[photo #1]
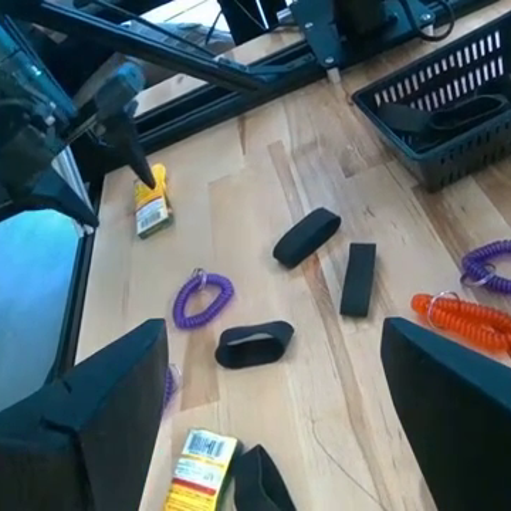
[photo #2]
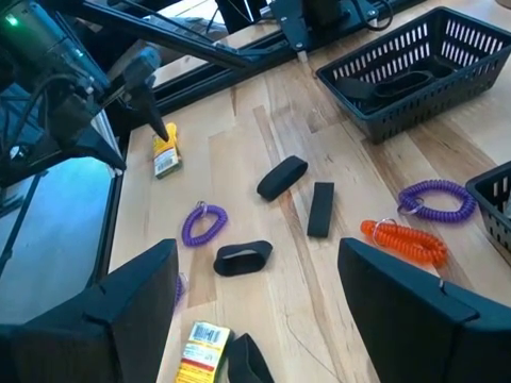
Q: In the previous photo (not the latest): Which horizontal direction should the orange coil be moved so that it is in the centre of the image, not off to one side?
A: Left.
